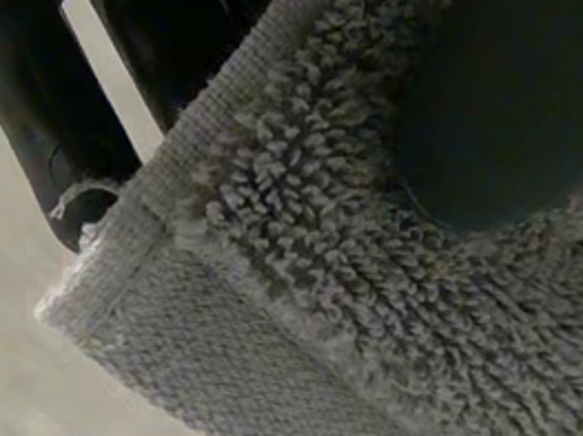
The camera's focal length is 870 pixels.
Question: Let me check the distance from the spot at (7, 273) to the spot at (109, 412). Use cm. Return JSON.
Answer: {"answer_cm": 13.5}

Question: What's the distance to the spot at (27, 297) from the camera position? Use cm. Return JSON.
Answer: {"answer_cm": 68.4}

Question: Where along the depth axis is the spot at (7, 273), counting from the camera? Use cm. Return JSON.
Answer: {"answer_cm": 67.9}

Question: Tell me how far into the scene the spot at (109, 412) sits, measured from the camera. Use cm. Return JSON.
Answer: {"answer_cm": 69.5}

